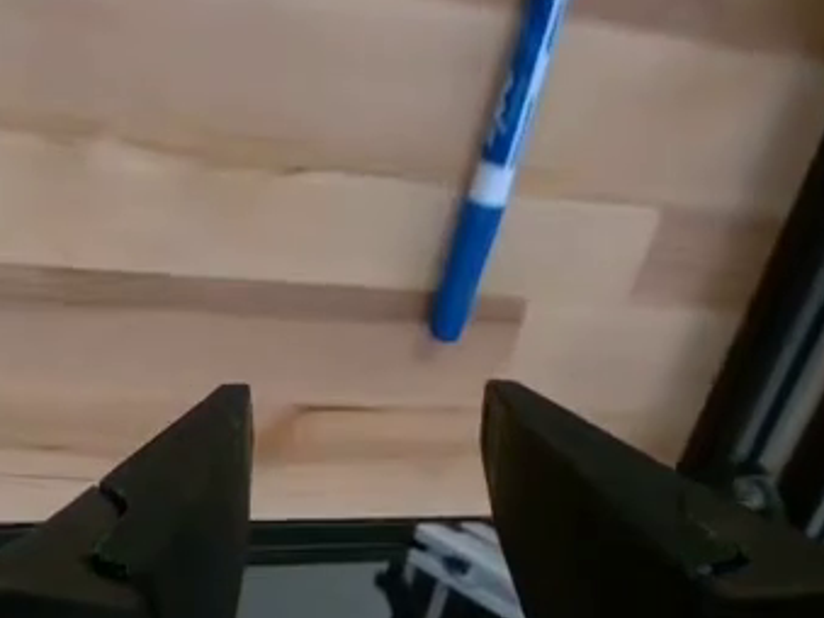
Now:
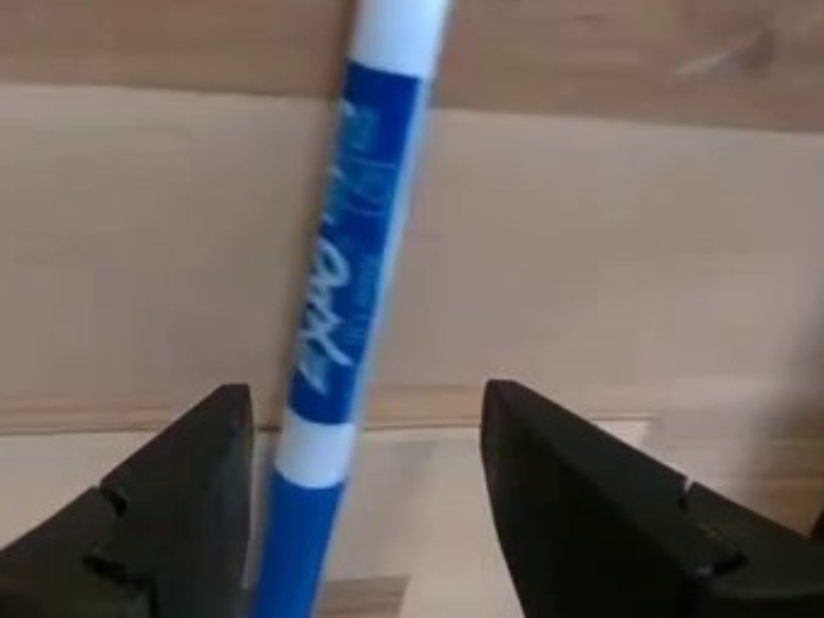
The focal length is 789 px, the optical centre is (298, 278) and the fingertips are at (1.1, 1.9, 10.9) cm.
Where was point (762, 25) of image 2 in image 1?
out of view
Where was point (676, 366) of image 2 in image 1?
[675, 177]
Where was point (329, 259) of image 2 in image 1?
[517, 79]
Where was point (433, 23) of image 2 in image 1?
out of view
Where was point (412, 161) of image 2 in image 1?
[549, 36]
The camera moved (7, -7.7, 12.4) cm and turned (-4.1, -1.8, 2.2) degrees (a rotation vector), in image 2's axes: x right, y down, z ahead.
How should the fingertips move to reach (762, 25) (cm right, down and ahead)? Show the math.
Match in image 1: out of view, so can't triangulate
Estimated depth ~ 11.5 cm
Right of the camera = (x - centre x) * depth / focal length = (762 - 298) * 11.5 / 789 = 6.8 cm
Down from the camera = (y - centre y) * depth / focal length = (25 - 278) * 11.5 / 789 = -3.7 cm
From the fingertips = (right, down, depth) - fingertips = (6.8, -3.7, 11.5) - (1.1, 1.9, 10.9) = (5.7, -5.6, 0.6) cm
Would the fingertips close on that exact spot? no
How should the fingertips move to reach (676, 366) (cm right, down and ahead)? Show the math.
Match in image 1: (675, 177)
Lens distortion: small
With the camera's turn undone = (675, 177) rotated by (4.1, 1.8, -2.2) degrees = (706, 102)
Shift in y = 102 - 366 = -264 px
Pixels from centre = 102 - 278 = -176 px
Depth = (focal length * move down - pixels from centre * move ahead) / shift = (789 * (-7.7) - (-176) * 12.4) / (-264) = (-6075.3 - (-2182.4)) / (-264) = -3892.9 / (-264) = 14.7 cm
Right of the camera = (x - centre x) * depth / focal length = (676 - 298) * 14.7 / 789 = 7.0 cm
Down from the camera = (y - centre y) * depth / focal length = (366 - 278) * 14.7 / 789 = 1.6 cm
From the fingertips = (right, down, depth) - fingertips = (7.0, 1.6, 14.7) - (1.1, 1.9, 10.9) = (5.9, -0.3, 3.8) cm
Would the fingertips close on that exact spot? no
